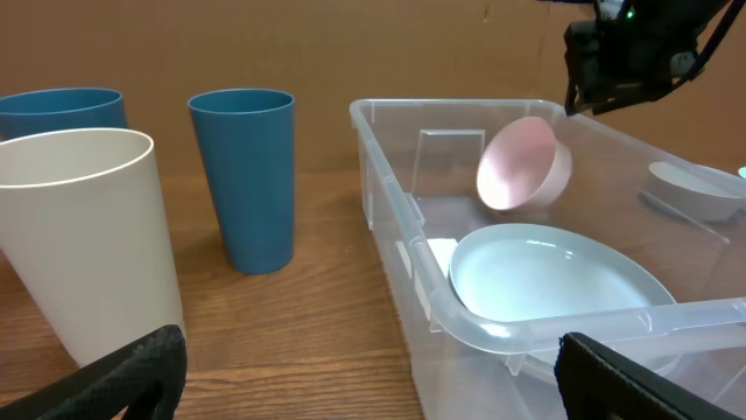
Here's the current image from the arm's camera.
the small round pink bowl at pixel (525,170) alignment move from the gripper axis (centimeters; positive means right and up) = (18.2, -8.5)
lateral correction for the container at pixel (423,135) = right
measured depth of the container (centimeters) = 48.8
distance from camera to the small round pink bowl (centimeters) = 45.6
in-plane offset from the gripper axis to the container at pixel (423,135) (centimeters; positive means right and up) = (6.3, -5.6)
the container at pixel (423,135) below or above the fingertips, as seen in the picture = above
